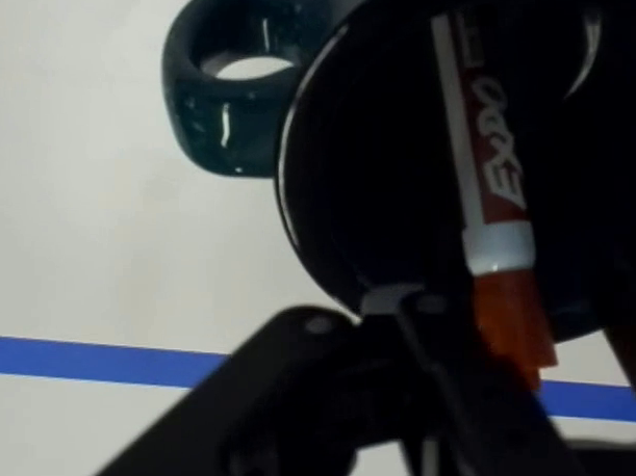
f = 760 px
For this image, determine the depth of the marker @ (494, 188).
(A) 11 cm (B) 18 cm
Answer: (B)
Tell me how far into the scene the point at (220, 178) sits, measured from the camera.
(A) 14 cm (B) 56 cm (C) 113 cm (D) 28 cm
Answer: (D)
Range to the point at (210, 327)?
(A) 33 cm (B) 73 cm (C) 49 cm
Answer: (A)
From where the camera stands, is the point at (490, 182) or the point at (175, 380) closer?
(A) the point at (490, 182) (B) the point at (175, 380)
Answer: (A)
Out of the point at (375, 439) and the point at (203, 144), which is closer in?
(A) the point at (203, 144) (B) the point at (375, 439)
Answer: (B)
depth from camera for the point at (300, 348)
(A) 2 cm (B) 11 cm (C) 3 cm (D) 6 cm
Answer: (B)
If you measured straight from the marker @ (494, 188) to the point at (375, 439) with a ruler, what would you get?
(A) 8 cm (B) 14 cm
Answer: (A)
